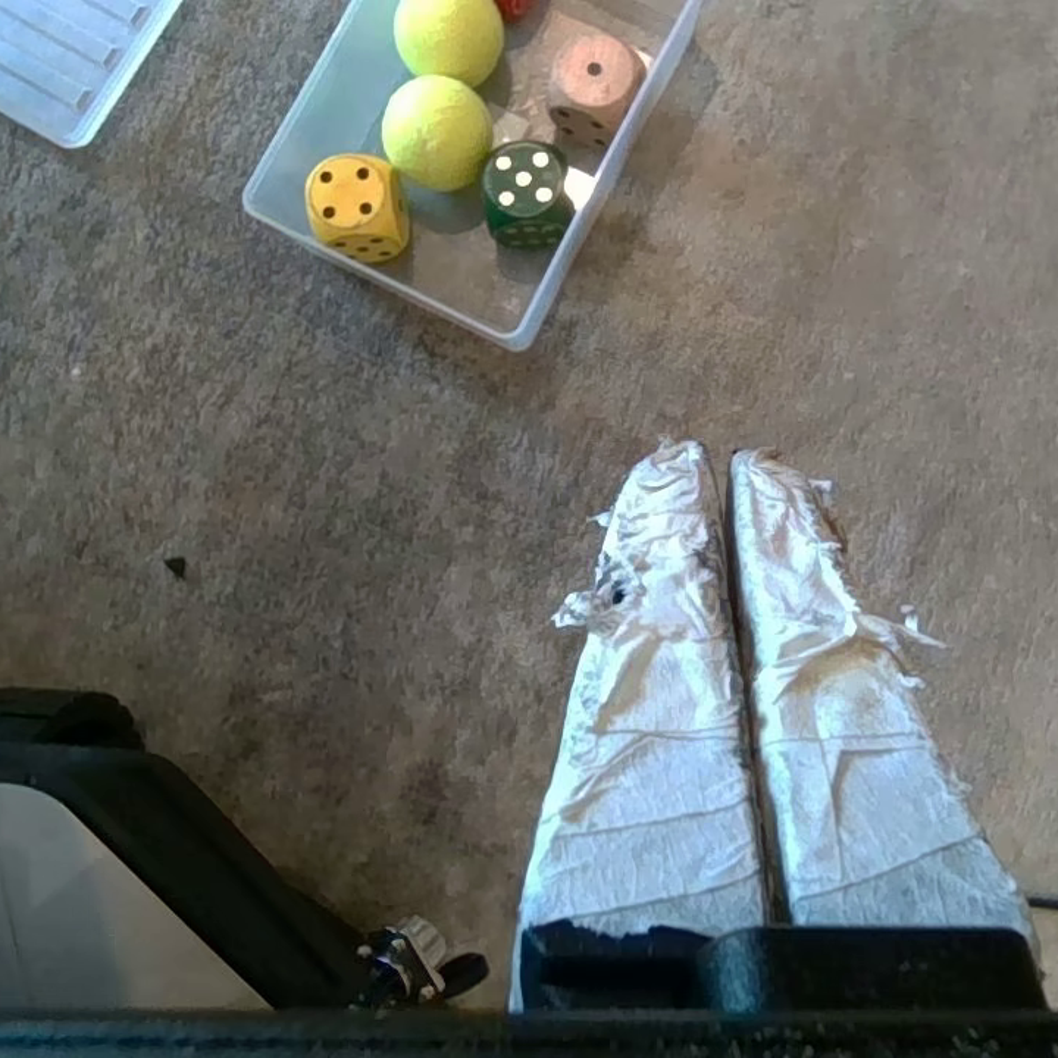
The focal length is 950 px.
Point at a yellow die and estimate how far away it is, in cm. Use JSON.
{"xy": [357, 207], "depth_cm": 55.6}
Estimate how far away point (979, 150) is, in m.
0.62
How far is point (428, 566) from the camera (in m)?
0.59
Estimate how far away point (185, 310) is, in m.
0.61
